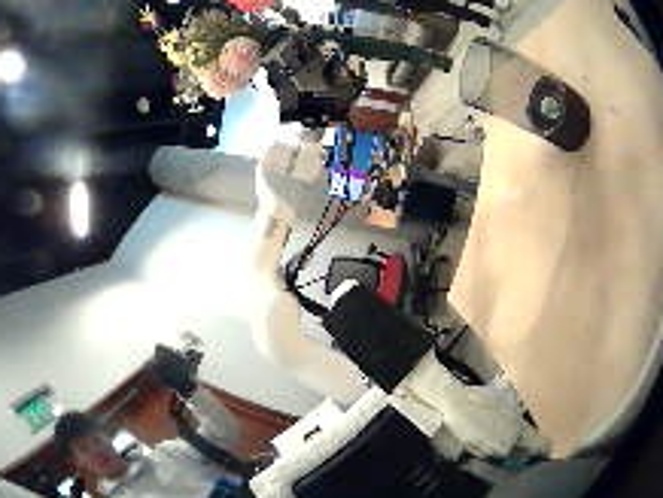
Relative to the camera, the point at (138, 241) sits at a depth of 217 cm.
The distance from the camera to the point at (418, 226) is 256 cm.
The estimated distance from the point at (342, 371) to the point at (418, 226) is 239 cm.
